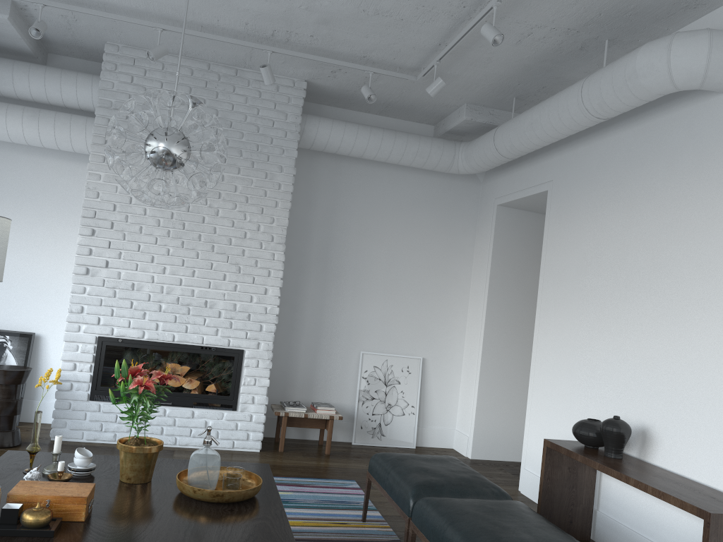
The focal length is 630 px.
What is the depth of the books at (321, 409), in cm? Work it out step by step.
Opposite edges: (310, 407), (335, 409)
Physical size ≈ 23.1 cm
Apparent size = √((335 − 310)² + (409 − 407)²) = 25 px
Distance = focal length × physical size ÷ apparent size = 630 × 23.1 ÷ 25 = 582.1 cm
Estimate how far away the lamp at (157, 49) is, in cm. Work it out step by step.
Opposite edges: (163, 30), (147, 58)
Physical size ≈ 22.8 cm
Apparent size = √((163 − 147)² + (58 − 30)²) = 32 px
Distance = focal length × physical size ÷ apparent size = 630 × 22.8 ÷ 32 = 448.9 cm
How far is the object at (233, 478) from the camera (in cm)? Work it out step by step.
Opposite edges: (233, 466), (233, 489)
Physical size ≈ 10.6 cm
Apparent size = 489 − 466 = 23 px
Distance = focal length × physical size ÷ apparent size = 630 × 10.6 ÷ 23 = 290.3 cm
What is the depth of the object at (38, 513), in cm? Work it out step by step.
Opposite edges: (21, 515), (52, 515)
Physical size ≈ 11.1 cm
Apparent size = 52 − 21 = 31 px
Distance = focal length × physical size ÷ apparent size = 630 × 11.1 ÷ 31 = 225.6 cm
